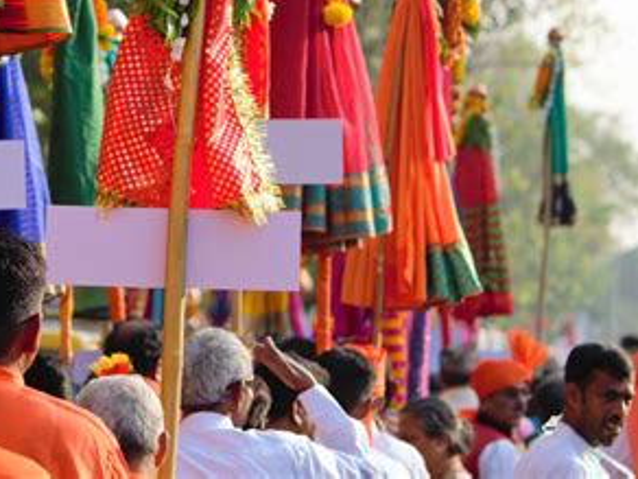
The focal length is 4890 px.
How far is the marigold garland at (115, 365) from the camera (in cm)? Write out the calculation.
Edges: (91, 367), (133, 364)
True span ≈ 14.3 cm
Apparent span = √((133 − 91)² + (367 − 364)²) = 42 px
Depth = focal length × true span ÷ apparent span = 4890 × 14.3 ÷ 42 = 1664.9 cm
